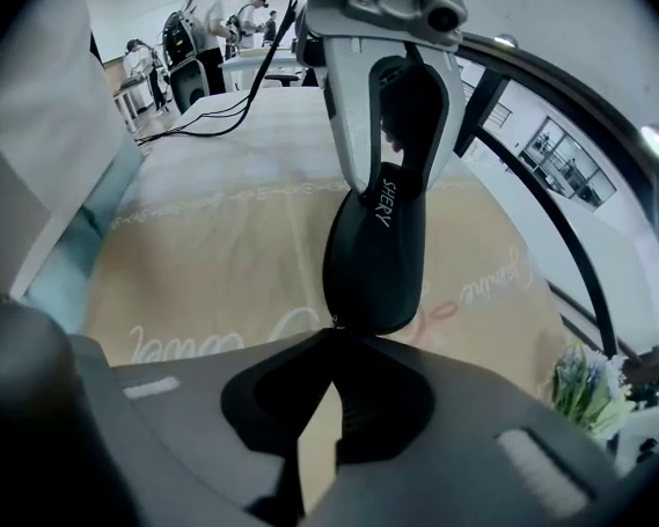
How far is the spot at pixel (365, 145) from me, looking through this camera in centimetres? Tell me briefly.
It's about 8.3 cm away.
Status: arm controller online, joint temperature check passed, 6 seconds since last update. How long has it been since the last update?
6 seconds
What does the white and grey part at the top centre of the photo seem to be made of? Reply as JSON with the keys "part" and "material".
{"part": "white and grey part at the top centre", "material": "hard plastic or metal"}
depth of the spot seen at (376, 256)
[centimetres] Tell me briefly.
The camera is 10.0 cm from the spot seen at (376, 256).
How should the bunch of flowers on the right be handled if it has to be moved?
Hold it gently low down by the stems or base so the blooms and leaves aren't crushed.
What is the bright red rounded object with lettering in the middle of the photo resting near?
The rounded object with lettering is black, not red, and it sits just above the dark tips of the gripper at the bottom.
